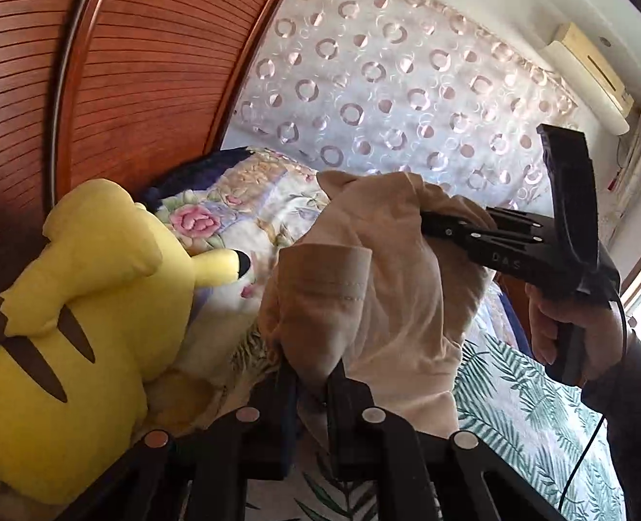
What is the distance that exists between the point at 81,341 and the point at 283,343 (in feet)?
0.786

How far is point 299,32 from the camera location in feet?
4.814

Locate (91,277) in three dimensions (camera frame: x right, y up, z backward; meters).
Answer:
(-0.217, -0.011, -0.223)

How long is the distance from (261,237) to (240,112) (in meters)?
1.511

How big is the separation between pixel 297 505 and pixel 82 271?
0.851ft

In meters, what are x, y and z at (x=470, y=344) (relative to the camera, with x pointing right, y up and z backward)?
(0.163, -0.087, -0.284)

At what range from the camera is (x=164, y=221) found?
0.513 m

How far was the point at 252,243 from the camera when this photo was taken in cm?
62.7

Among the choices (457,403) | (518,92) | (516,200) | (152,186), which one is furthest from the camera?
(516,200)

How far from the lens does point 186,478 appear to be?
0.056m

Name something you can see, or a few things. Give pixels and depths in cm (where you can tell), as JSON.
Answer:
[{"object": "beige knit garment", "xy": [367, 298]}, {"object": "circle-patterned curtain", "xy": [392, 81], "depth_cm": 155.6}, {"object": "leaf-print sheet", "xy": [536, 419], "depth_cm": 23.2}, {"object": "yellow plush toy", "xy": [76, 327], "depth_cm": 20.8}]

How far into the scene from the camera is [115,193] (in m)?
0.260

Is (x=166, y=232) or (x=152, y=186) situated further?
(x=152, y=186)

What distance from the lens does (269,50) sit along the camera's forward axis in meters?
1.546

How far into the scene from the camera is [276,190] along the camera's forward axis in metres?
0.939

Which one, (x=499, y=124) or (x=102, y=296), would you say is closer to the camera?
(x=102, y=296)

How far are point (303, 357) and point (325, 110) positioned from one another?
6.188 ft

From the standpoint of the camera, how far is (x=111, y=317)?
0.252 meters
